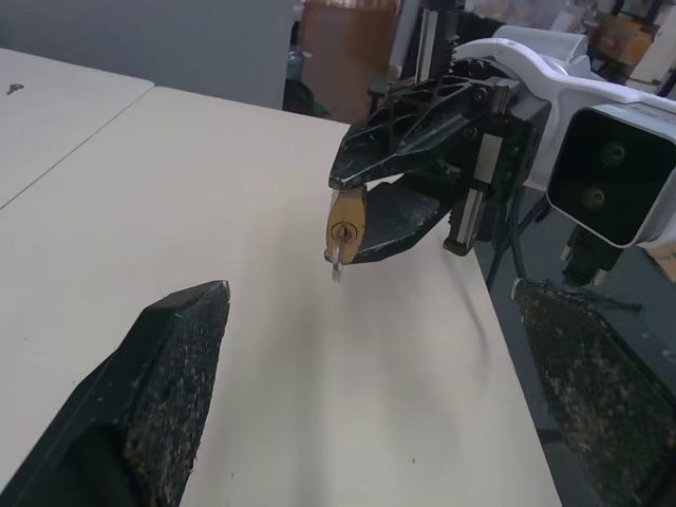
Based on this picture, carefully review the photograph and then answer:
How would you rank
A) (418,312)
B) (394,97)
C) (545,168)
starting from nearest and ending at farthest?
(394,97)
(545,168)
(418,312)

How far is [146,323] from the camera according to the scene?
71 millimetres

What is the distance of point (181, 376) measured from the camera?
7.1 cm

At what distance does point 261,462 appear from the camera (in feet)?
0.659

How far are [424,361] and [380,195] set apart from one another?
0.477 ft

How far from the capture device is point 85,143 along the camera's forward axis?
15.68 inches

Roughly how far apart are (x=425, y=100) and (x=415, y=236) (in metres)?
0.047

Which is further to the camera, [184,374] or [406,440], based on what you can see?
[406,440]

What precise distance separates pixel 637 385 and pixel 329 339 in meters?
0.215

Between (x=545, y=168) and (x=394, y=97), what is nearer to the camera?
(x=394, y=97)

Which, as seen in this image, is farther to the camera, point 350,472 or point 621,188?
point 350,472

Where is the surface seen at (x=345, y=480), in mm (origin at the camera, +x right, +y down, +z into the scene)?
(4, 110, 202)

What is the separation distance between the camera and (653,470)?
0.197 feet

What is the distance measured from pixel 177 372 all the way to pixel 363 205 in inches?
2.61

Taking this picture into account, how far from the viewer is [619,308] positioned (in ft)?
0.240

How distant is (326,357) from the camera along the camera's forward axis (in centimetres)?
25.7

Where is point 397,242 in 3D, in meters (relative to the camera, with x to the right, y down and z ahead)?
(0.021, -0.005, 0.147)

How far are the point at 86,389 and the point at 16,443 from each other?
180 mm

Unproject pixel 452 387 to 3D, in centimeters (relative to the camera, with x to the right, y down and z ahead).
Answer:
(7.1, 8.2, 26.0)

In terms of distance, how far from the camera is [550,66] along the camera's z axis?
0.508 ft

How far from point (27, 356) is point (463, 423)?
243 millimetres

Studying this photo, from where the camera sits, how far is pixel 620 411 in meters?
0.065

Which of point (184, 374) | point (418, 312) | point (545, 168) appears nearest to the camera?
point (184, 374)
